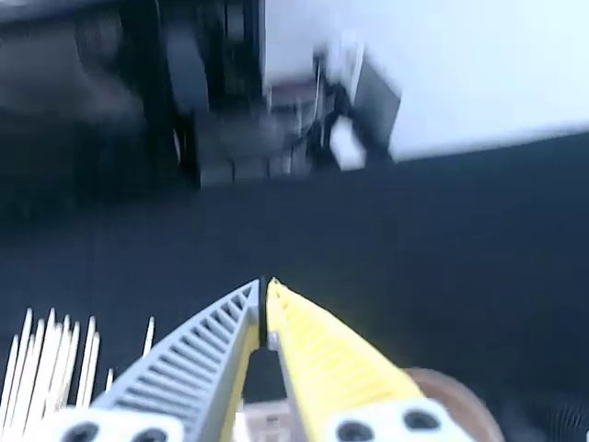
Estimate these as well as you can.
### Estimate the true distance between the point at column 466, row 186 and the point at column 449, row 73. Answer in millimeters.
Roughly 694mm.

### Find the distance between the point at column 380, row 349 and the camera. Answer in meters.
The point at column 380, row 349 sits about 0.418m away.

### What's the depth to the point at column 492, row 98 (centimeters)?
Maybe 101.2cm.

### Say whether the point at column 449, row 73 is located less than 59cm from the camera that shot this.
No.

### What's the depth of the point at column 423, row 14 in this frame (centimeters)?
Roughly 117.5cm.

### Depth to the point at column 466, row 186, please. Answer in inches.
That's 22.3in.

